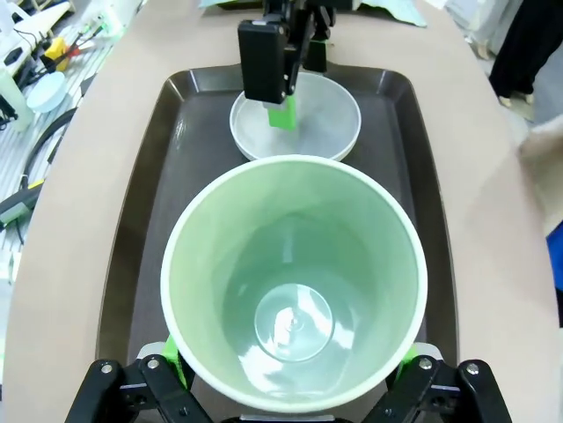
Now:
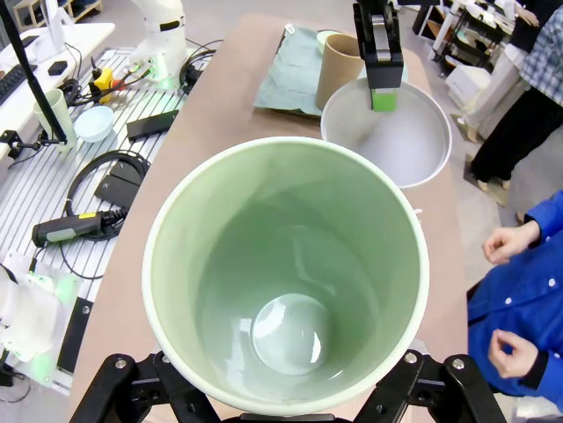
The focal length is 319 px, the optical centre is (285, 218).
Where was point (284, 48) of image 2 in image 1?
out of view
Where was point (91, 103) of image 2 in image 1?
[46, 75]
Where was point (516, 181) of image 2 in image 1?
[540, 96]
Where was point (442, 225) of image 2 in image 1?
[475, 97]
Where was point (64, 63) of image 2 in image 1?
[19, 49]
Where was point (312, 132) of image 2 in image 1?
hidden
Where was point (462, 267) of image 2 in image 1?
[515, 148]
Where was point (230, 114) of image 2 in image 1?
[176, 25]
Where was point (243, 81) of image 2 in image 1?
out of view
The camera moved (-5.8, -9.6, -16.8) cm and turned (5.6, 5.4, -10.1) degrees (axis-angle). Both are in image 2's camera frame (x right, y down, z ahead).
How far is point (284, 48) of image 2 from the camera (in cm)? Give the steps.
Match in image 1: out of view, so can't triangulate
Depth by eye: about 75.4 cm
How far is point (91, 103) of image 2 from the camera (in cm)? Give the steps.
Match in image 1: (46, 75)
Lens distortion: too large to triangulate
Depth by eye: about 77.9 cm
